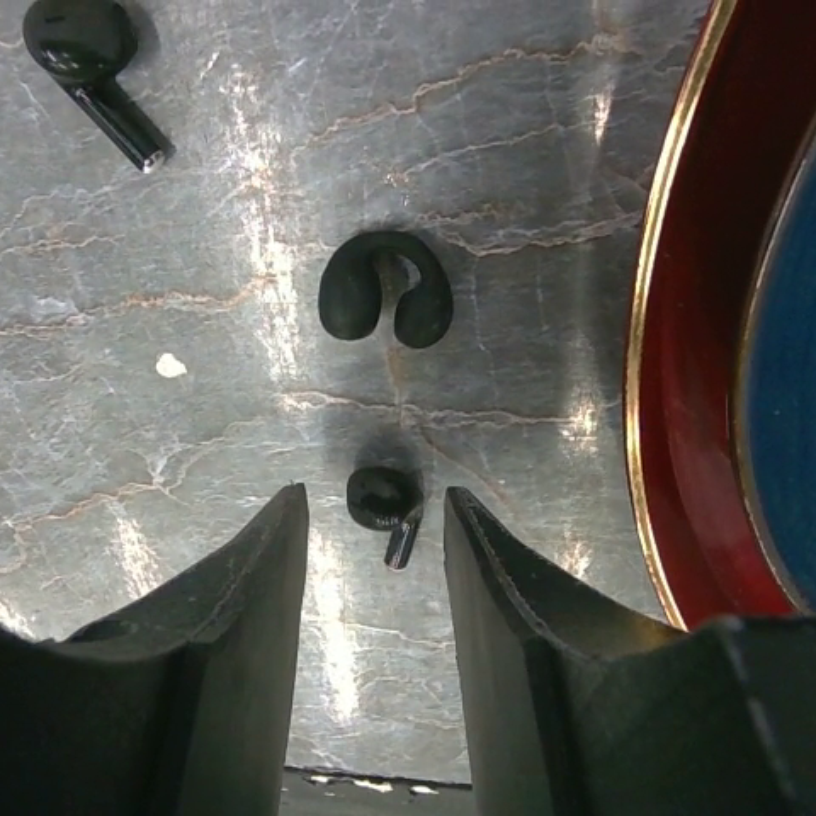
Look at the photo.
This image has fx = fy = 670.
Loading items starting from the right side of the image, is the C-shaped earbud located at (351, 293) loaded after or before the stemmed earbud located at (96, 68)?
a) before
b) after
a
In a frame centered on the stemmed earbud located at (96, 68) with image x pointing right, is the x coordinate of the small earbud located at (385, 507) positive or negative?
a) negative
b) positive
b
